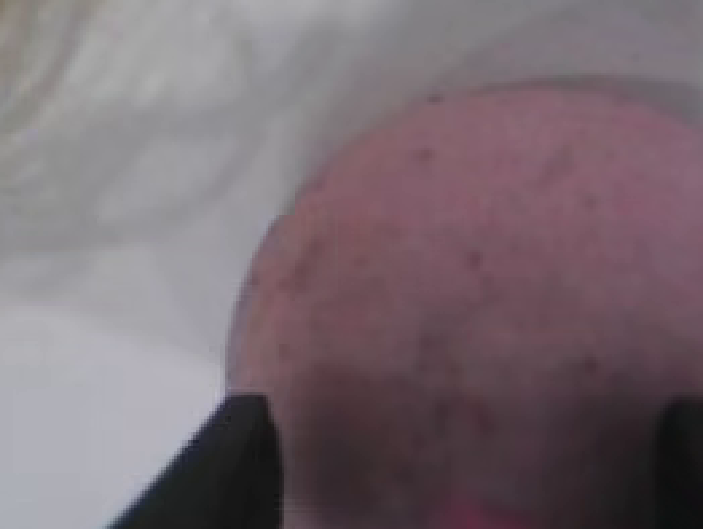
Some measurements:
Measured from the camera, the peach at <535, 307> is 12.4 cm away.
The z-distance from the camera to point <492, 363> is 12.3 cm.
Comparing point <602, 358> and point <148, 191>, the more distant object is point <148, 191>.
The camera sees point <452, 92> at a depth of 16.3 cm.
The depth at point <409, 296> is 12.8 cm.
Going straight from point <409, 296> to the peach at <535, 307> covers 1.2 cm.
A straight line from point <379, 178> to point <492, 363> would be 2.5 cm long.
